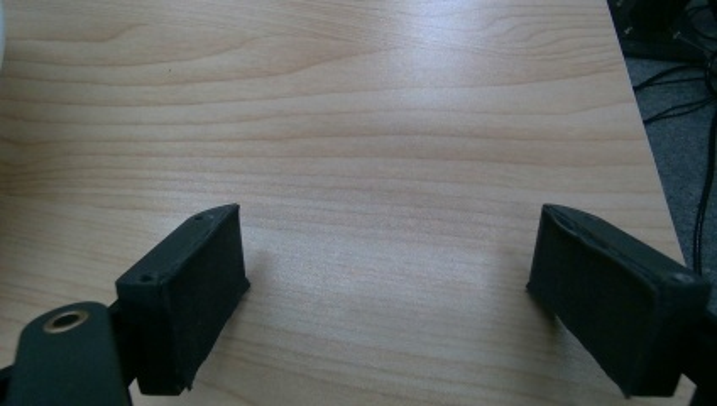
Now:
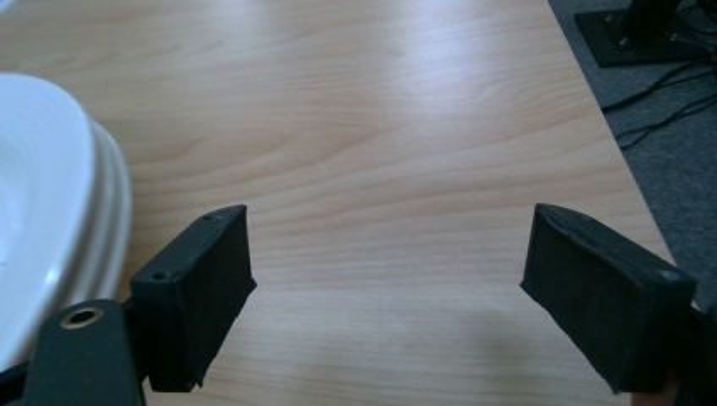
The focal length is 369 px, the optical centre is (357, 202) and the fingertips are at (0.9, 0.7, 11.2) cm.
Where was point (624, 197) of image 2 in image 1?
[638, 171]
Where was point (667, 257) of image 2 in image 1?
[677, 252]
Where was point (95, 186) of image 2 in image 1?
out of view
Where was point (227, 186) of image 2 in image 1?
[161, 86]
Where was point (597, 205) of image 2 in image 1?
[606, 177]
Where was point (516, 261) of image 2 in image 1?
[502, 227]
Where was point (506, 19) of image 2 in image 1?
out of view
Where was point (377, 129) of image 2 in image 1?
[361, 47]
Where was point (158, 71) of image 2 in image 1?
out of view
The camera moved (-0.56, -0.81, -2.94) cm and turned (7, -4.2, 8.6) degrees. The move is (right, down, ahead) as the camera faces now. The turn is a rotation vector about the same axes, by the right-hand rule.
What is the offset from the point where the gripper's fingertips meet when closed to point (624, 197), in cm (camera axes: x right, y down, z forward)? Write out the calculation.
In image 1: (638, 171)
Lens distortion: small
With the camera's turn undone = (638, 171) rotated by (-7, 4.2, -8.6) degrees = (675, 170)
Shift in x = 675 - 624 = 51 px
Pixels from centre = 675 - 357 = 318 px
Depth = (focal length × move right - pixels from centre × move ahead) / shift = (369 × (-0.56) - 318 × (-2.94)) / 51 = (-206.64 - (-934.92)) / 51 = 728.28 / 51 = 14.3 cm
Right of the camera ≈ 10.5 cm
Down from the camera ≈ -0.2 cm
From the fingertips = (right, down, depth) - fingertips = (10.5, -0.2, 14.3) - (0.9, 0.7, 11.2) = (9.6, -0.9, 3.1) cm
Between the fingers? no
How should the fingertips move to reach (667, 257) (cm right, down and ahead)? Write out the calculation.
In image 1: (677, 252)
Lens distortion: small
With the camera's turn undone = (677, 252) rotated by (-7, 4.2, -8.6) degrees = (742, 249)
Shift in x = 742 - 667 = 75 px
Pixels from centre = 742 - 357 = 385 px
Depth = (focal length × move right - pixels from centre × move ahead) / shift = (369 × (-0.56) - 385 × (-2.94)) / 75 = (-206.64 - (-1131.9)) / 75 = 925.26 / 75 = 12.3 cm
Right of the camera = (x - centre x) × depth / focal length = (667 - 357) × 12.3 / 369 = 10.3 cm
Down from the camera = (y - centre y) × depth / focal length = (257 - 202) × 12.3 / 369 = 1.8 cm
From the fingertips = (right, down, depth) - fingertips = (10.3, 1.8, 12.3) - (0.9, 0.7, 11.2) = (9.4, 1.1, 1.1) cm
Between the fingers? no
